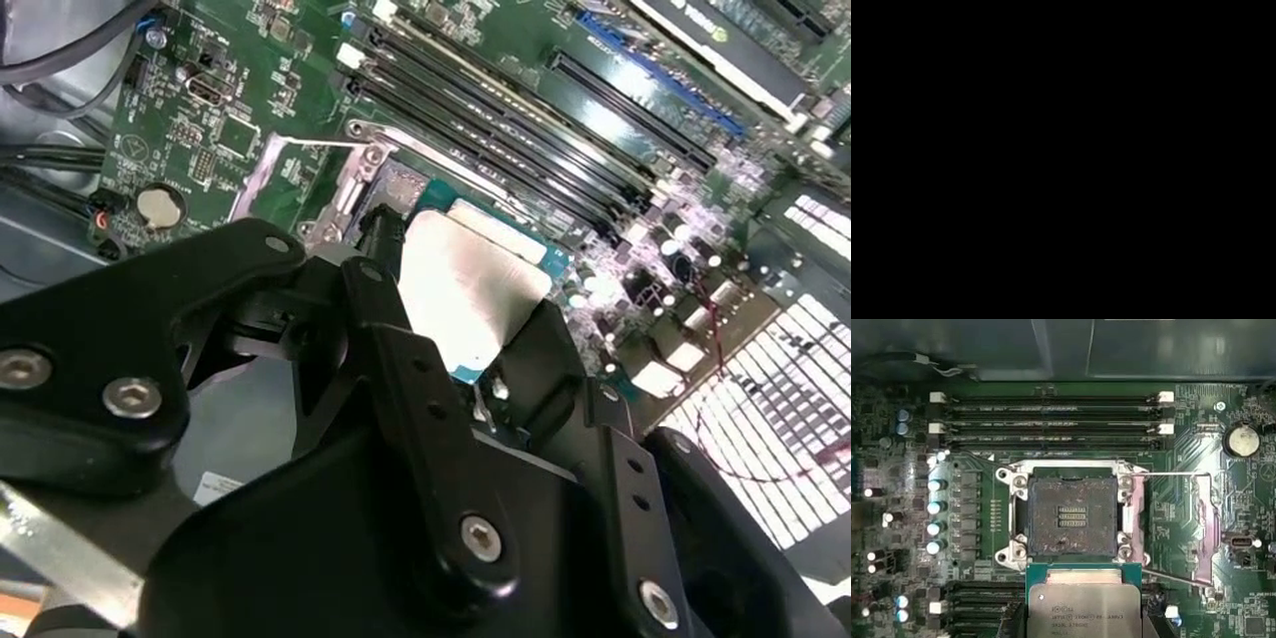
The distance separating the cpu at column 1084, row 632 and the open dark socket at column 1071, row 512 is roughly 0.121 m.
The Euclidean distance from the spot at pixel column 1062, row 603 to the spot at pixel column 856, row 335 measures 0.156 m.
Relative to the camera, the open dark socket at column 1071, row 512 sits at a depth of 0.267 m.
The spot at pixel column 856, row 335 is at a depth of 0.185 m.
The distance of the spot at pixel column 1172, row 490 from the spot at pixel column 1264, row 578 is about 0.085 m.
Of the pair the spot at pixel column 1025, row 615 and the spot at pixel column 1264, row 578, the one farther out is the spot at pixel column 1264, row 578.
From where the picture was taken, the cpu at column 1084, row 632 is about 0.152 m away.
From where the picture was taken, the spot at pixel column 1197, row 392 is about 0.268 m away.
